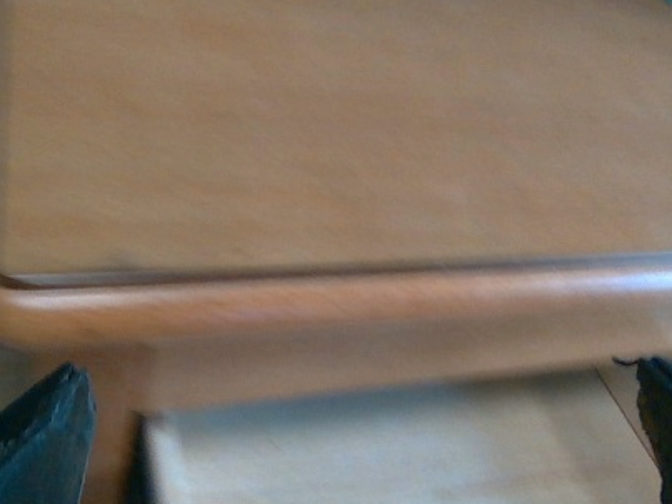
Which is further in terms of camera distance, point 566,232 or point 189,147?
point 566,232

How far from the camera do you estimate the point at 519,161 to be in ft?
1.03

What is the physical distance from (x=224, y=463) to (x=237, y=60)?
219 millimetres

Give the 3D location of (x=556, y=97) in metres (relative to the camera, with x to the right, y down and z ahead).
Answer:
(0.120, -0.085, 0.374)

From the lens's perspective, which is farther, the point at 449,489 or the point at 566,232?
the point at 449,489

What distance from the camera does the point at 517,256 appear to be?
26.2 centimetres

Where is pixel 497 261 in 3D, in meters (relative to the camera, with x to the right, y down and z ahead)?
(0.061, 0.004, 0.258)

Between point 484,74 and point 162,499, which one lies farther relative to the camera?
point 484,74

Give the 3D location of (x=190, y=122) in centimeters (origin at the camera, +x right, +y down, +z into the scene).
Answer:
(-5.7, -5.1, 25.9)

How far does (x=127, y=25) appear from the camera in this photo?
296 mm

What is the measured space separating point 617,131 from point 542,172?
0.272 feet

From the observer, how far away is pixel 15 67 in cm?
25.1

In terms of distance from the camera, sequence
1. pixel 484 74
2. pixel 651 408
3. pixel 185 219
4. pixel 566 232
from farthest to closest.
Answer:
pixel 484 74 > pixel 566 232 > pixel 185 219 > pixel 651 408

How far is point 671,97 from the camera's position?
16.66 inches

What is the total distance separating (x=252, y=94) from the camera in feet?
0.94

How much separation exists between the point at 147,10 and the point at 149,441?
202 millimetres

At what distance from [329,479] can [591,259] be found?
0.659ft

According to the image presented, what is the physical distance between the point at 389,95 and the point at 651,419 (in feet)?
0.80

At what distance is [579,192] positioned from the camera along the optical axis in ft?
1.01

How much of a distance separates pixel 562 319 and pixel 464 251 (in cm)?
8.0

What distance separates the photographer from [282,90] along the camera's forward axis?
0.970 feet

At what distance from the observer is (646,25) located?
509 millimetres

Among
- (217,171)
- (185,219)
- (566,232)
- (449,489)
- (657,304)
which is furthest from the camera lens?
(449,489)
